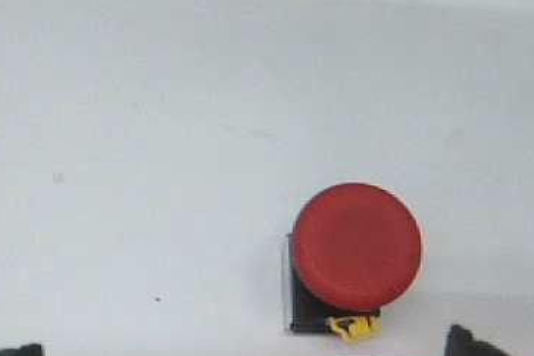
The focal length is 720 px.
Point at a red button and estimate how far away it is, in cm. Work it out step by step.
Position in the image: (356, 237)
Edges: (293, 246), (421, 246)
Size in pixels = 421 - 293 = 128 px
Actual size ≈ 3.8 cm
Distance from the camera = focal length × actual size / size in pixels = 720 × 3.8 / 128 = 21.4 cm
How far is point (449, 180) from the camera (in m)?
0.300
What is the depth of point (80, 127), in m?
0.294
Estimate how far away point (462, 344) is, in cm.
11.1
